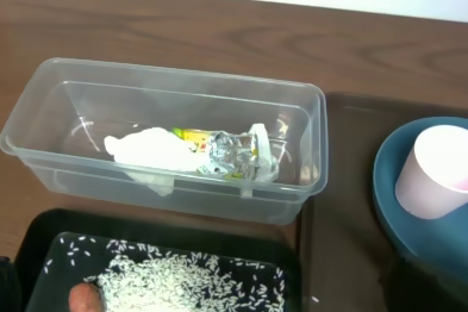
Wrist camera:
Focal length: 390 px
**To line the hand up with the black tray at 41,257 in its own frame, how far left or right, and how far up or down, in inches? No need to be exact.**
Left 6 inches, then down 8 inches

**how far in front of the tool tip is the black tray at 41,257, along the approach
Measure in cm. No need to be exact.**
About 23 centimeters

